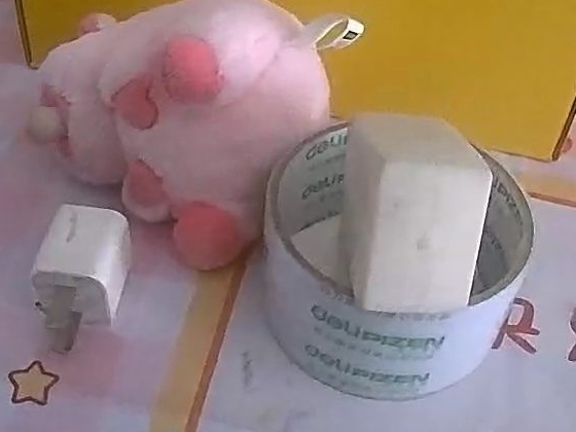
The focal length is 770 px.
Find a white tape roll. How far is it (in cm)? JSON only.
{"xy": [399, 356], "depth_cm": 21.8}
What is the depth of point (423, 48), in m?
0.286
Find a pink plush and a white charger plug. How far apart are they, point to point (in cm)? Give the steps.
Pink plush: at (185, 100), depth ≈ 21.8 cm
White charger plug: at (79, 270), depth ≈ 22.2 cm
Difference across the image ≈ 6.0 cm
Depth difference = 22.2 - 21.8 = 0.4 cm
Total distance = √(difference across the image² + depth difference²) = √(6.0² + 0.4²) = 6.0 cm
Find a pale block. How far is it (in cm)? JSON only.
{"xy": [411, 223], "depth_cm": 18.6}
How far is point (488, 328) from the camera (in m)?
0.224
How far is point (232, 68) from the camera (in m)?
0.218
